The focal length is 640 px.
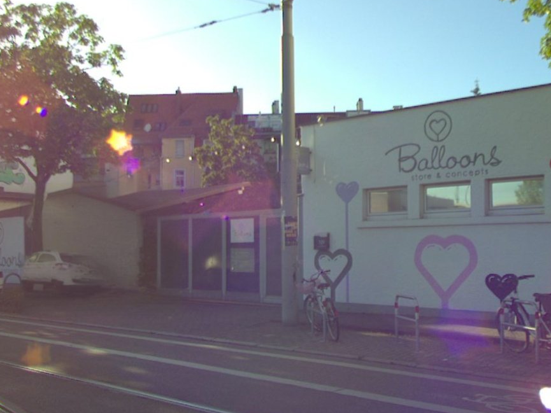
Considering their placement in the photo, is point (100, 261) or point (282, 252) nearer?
point (282, 252)

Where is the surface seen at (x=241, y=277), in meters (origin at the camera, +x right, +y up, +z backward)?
(-0.87, -1.81, -16.35)

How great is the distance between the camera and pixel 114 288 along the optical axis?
768 inches

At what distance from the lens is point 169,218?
18.3m

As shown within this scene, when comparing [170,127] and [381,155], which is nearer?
[381,155]

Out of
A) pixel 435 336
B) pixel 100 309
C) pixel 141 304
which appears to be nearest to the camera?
pixel 435 336

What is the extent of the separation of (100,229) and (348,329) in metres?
11.0

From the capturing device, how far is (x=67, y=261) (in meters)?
21.4

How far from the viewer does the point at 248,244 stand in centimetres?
1622

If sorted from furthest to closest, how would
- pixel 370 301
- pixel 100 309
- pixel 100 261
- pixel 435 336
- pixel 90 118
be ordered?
pixel 100 261 → pixel 100 309 → pixel 90 118 → pixel 370 301 → pixel 435 336

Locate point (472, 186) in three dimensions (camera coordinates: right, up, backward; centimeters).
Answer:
(376, 35, -1216)

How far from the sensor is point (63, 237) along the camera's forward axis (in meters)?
21.5

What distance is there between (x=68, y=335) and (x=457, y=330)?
727 cm

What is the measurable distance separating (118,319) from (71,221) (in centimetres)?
751

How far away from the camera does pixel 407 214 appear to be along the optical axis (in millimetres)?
13134

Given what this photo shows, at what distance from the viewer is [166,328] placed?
42.8 ft

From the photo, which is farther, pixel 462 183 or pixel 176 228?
pixel 176 228

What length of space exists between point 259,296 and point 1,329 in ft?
19.8

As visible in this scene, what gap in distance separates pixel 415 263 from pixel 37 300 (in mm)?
9766

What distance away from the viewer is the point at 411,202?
13.0m

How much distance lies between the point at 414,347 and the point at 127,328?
634 cm

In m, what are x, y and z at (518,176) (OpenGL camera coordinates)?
(4.41, 0.52, -11.60)

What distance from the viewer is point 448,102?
1254 cm
